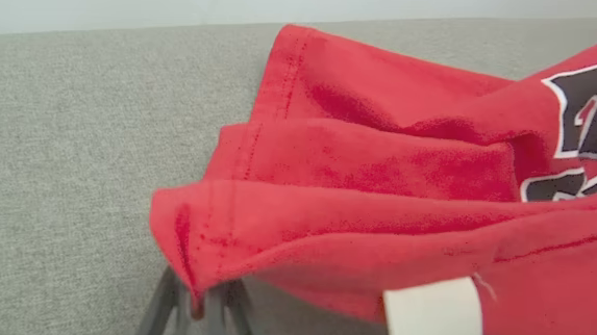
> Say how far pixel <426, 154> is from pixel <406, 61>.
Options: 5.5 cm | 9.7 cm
9.7 cm
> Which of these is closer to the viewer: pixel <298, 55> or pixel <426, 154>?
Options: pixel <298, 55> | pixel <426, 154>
pixel <426, 154>
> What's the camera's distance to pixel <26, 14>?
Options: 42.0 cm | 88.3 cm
42.0 cm
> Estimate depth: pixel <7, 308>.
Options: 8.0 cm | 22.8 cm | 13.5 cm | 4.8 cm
13.5 cm
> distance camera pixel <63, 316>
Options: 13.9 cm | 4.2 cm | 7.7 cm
13.9 cm
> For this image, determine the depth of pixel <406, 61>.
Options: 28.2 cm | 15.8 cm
28.2 cm
